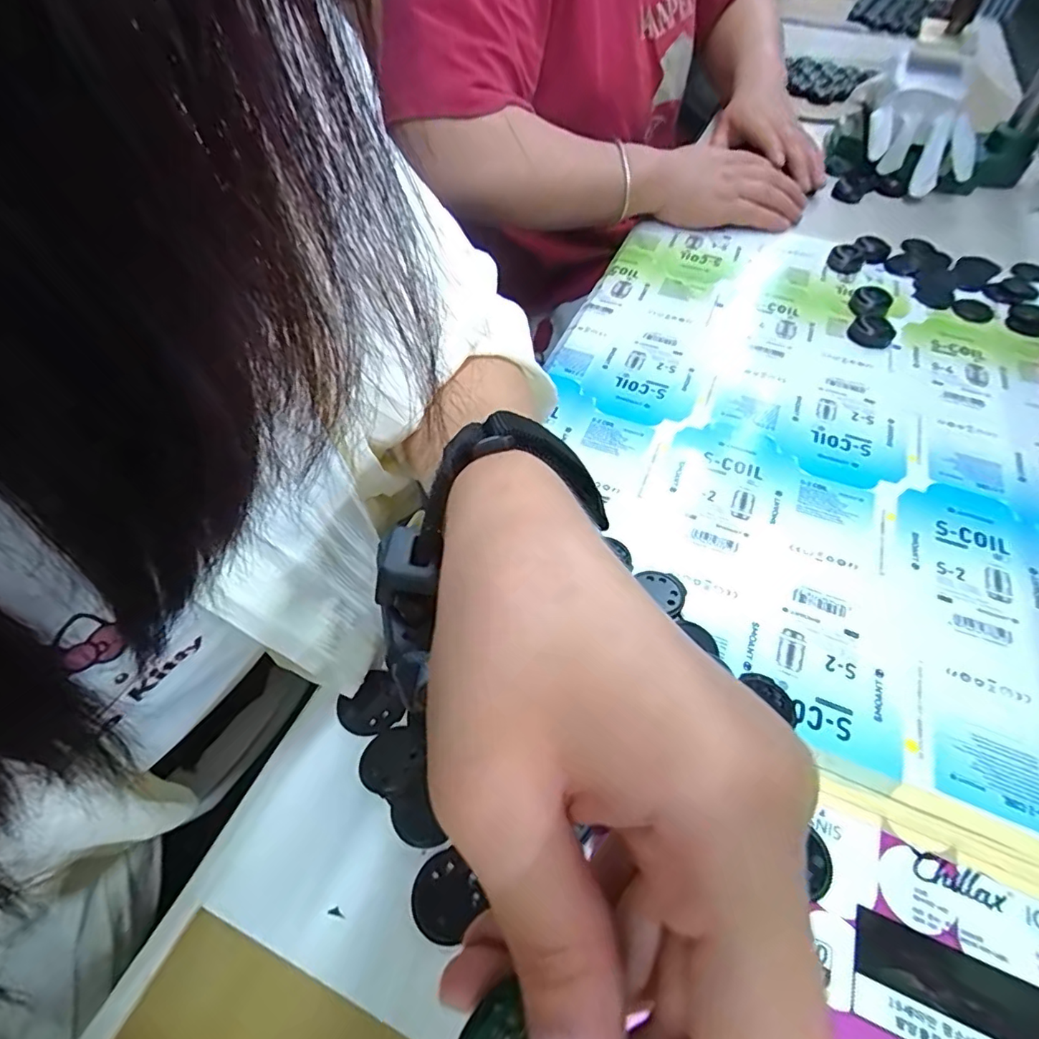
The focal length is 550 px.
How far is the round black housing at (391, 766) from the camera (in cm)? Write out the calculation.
Endpoints: (388, 729), (388, 798)
Actual size ≈ 3.0 cm
Apparent size = 798 − 729 = 69 px
Distance from the camera = focal length × actual size / apparent size = 550 × 3.0 / 69 = 23.9 cm
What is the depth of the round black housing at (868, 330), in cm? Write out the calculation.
Endpoints: (846, 332), (895, 332)
Actual size ≈ 3.8 cm
Apparent size = 895 − 846 = 49 px
Distance from the camera = focal length × actual size / apparent size = 550 × 3.8 / 49 = 42.7 cm
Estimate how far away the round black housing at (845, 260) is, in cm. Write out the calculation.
Endpoints: (825, 261), (864, 261)
Actual size ≈ 3.4 cm
Apparent size = 864 − 825 = 39 px
Distance from the camera = focal length × actual size / apparent size = 550 × 3.4 / 39 = 47.9 cm
